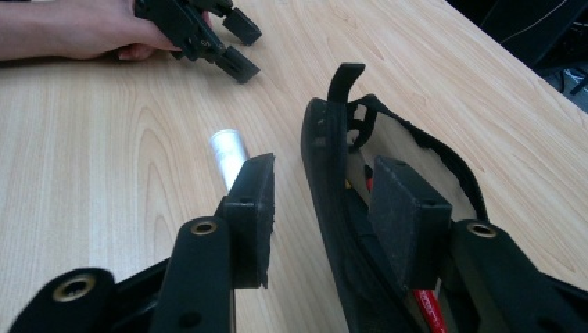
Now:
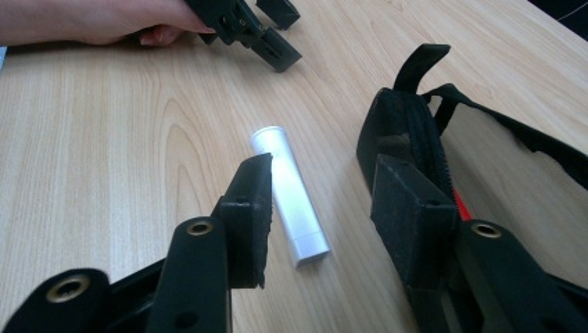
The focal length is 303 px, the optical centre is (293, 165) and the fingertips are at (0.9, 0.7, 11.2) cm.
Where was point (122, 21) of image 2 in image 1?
[102, 40]
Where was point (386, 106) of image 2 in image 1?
[316, 113]
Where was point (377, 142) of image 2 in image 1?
[309, 142]
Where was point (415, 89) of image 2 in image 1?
[345, 99]
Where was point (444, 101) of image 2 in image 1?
[369, 110]
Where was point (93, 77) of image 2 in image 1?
[76, 87]
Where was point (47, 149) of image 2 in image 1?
[36, 149]
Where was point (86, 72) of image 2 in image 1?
[70, 84]
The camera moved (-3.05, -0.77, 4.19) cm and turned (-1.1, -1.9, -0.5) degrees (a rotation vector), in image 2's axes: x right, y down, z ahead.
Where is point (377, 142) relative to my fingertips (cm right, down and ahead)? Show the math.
In image 1: (309, 142)
Lens distortion: small
Without the rotation = (309, 142) rotated by (1.1, 1.9, 0.5) degrees = (319, 136)
Parallax in x = 319 - 377 = -58 px
Pixels from centre = 319 - 293 = 26 px
Depth = (focal length * move right - pixels from centre * move ahead) / parallax = (303 * (-3.05) - 26 * 4.19) / (-58) = (-924.15 - 108.94) / (-58) = -1033.09 / (-58) = 17.8 cm
Right of the camera = (x - centre x) * depth / focal length = (377 - 293) * 17.8 / 303 = 4.9 cm
Down from the camera = (y - centre y) * depth / focal length = (142 - 165) * 17.8 / 303 = -1.4 cm
From the fingertips = (right, down, depth) - fingertips = (4.9, -1.4, 17.8) - (0.9, 0.7, 11.2) = (4.0, -2.1, 6.6) cm
Would the fingertips close on that exact spot? no
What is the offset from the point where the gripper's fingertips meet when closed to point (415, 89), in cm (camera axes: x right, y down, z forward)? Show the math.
In image 1: (345, 99)
Lens distortion: small
Without the rotation = (345, 99) rotated by (1.1, 1.9, 0.5) degrees = (356, 93)
Parallax in x = 356 - 415 = -59 px
Pixels from centre = 356 - 293 = 63 px
Depth = (focal length * move right - pixels from centre * move ahead) / parallax = (303 * (-3.05) - 63 * 4.19) / (-59) = (-924.15 - 263.97) / (-59) = -1188.12 / (-59) = 20.1 cm
Right of the camera = (x - centre x) * depth / focal length = (415 - 293) * 20.1 / 303 = 8.1 cm
Down from the camera = (y - centre y) * depth / focal length = (89 - 165) * 20.1 / 303 = -5.0 cm
From the fingertips = (right, down, depth) - fingertips = (8.1, -5.0, 20.1) - (0.9, 0.7, 11.2) = (7.2, -5.7, 8.9) cm
Would the fingertips close on that exact spot? no
